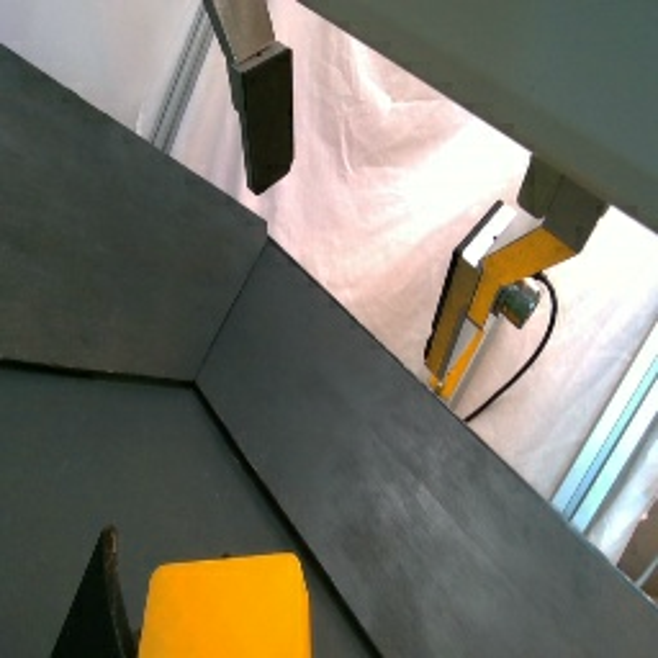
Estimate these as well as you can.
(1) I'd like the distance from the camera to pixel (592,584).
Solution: Approximately 0.361 m
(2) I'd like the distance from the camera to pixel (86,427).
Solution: Approximately 0.330 m
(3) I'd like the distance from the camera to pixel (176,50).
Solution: Approximately 0.924 m
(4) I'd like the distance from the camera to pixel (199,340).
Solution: Approximately 0.491 m
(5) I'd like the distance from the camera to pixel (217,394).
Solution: Approximately 0.468 m
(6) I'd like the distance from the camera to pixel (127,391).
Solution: Approximately 0.400 m
